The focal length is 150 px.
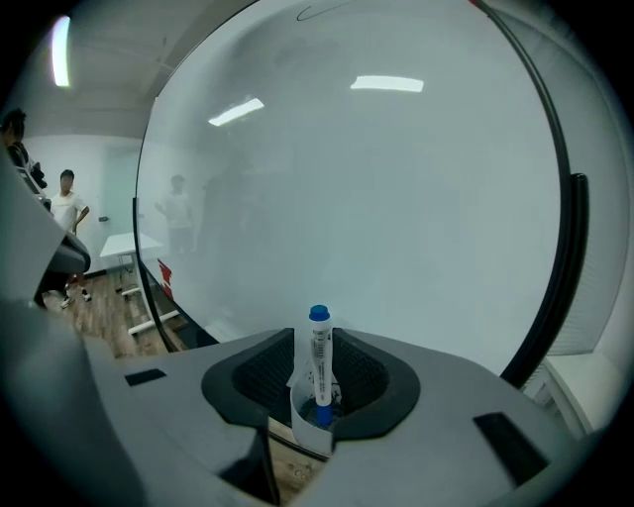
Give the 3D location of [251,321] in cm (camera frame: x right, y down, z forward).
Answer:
(-7.8, 8.2, 16.2)

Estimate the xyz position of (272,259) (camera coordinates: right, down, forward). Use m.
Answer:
(-0.039, 0.006, 0.133)

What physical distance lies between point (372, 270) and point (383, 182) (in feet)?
0.199

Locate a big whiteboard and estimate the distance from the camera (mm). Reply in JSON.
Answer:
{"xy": [347, 198], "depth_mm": 100}

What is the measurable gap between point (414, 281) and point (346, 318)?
0.059 meters

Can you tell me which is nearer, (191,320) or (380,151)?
(380,151)

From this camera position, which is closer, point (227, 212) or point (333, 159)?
point (333, 159)

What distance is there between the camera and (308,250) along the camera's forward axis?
118mm

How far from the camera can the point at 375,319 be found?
0.105 m

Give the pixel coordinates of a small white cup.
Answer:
(300,421)

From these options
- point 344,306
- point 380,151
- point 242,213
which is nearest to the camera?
point 380,151

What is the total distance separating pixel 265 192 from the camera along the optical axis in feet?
0.411

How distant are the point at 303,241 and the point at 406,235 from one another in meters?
0.075

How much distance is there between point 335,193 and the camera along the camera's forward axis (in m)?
0.103

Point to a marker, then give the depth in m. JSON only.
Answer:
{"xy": [320, 358], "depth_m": 0.098}

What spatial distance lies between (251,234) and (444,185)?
162 millimetres

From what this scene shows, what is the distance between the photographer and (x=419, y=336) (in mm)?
93

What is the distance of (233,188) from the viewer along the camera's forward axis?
14.1cm

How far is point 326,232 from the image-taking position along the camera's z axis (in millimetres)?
110

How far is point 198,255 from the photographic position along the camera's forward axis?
19.0cm
